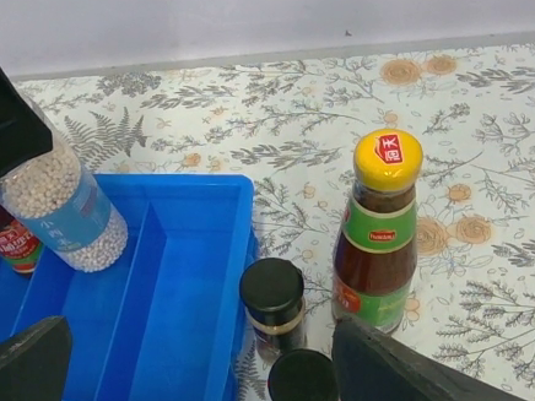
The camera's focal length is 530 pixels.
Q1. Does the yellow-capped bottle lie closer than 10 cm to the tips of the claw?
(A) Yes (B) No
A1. (B) No

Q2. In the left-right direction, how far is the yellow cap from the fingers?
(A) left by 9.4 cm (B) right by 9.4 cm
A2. (B) right by 9.4 cm

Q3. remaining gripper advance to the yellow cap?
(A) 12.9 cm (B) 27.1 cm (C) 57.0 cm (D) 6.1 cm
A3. (A) 12.9 cm

